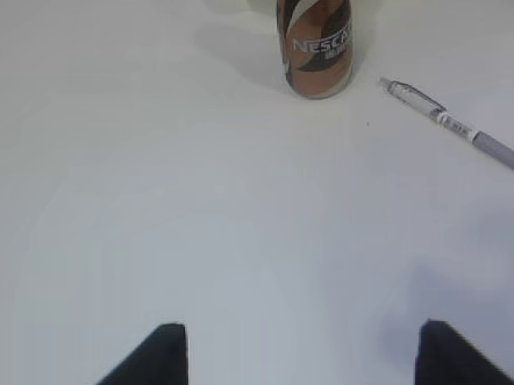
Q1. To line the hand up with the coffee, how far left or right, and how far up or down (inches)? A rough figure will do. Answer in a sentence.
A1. You point straight at the coffee after moving 1 inch right and 2 inches up.

